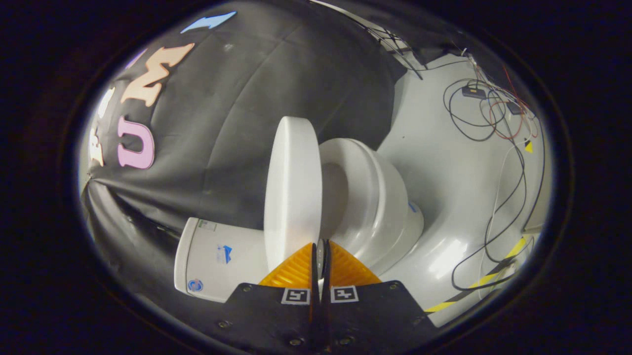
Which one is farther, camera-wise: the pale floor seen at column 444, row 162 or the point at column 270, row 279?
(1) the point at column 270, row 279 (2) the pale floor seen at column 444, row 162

(2) the pale floor seen at column 444, row 162

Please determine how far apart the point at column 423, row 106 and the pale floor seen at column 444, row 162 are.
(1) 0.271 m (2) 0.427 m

(1) 0.271 m

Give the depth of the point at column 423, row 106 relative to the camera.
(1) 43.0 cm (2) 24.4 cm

(1) 43.0 cm

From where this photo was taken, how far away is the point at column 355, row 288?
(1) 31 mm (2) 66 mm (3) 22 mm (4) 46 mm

(2) 66 mm

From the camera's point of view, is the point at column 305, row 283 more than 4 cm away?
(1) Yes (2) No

(1) Yes

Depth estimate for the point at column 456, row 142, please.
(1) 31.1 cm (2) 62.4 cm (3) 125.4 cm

(1) 31.1 cm

